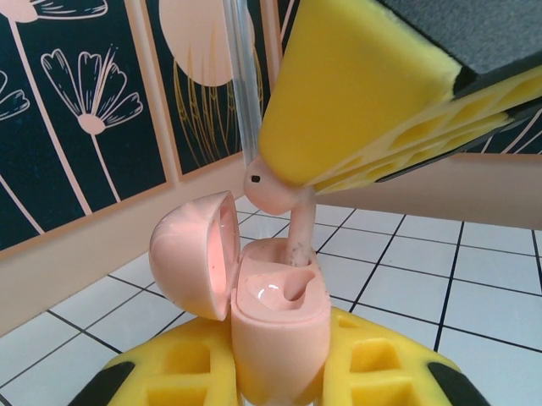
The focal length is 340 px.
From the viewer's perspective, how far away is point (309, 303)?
71mm

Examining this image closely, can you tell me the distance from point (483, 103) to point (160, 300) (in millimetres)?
493

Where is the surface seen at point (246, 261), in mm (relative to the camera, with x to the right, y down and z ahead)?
(-6, 15, 87)

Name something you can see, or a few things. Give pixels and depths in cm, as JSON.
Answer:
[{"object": "salmon-pink charging case", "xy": [275, 313], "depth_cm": 6.8}]

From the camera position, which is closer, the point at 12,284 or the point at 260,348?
the point at 260,348

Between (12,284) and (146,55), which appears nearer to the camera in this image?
(12,284)

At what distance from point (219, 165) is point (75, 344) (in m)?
0.473

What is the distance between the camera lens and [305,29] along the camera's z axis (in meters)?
0.060

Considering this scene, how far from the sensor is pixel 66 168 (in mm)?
497

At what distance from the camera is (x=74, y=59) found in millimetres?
491

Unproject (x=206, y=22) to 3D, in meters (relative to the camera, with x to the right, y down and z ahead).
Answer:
(-0.134, -0.386, 0.703)

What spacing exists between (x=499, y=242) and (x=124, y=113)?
0.648 meters

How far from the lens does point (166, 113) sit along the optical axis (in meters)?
0.640

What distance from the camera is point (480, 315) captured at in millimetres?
385

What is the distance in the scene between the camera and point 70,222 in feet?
1.675

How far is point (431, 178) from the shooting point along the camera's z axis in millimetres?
667

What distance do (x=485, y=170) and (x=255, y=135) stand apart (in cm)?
50.3

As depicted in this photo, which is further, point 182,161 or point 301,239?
point 182,161
